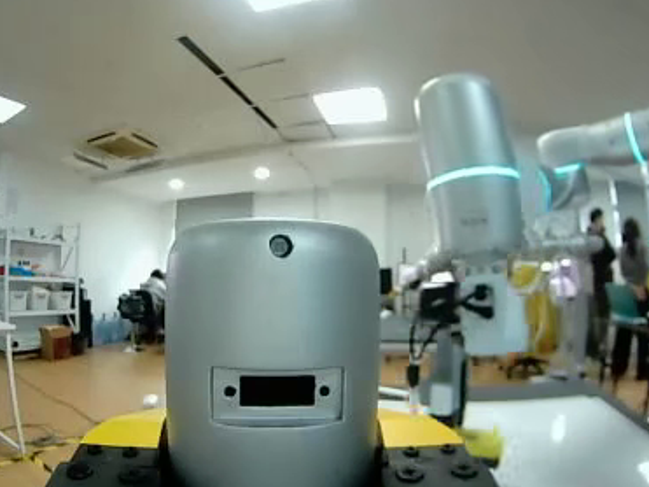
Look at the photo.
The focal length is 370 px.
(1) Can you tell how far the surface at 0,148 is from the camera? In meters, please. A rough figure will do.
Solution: about 3.12 m
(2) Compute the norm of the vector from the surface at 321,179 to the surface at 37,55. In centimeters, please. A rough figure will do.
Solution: about 393 cm
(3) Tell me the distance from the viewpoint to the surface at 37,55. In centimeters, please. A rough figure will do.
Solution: about 187 cm
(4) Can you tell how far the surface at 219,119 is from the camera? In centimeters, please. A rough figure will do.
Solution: about 348 cm
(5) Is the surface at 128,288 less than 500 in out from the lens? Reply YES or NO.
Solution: YES
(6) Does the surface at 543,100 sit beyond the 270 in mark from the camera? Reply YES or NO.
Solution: NO
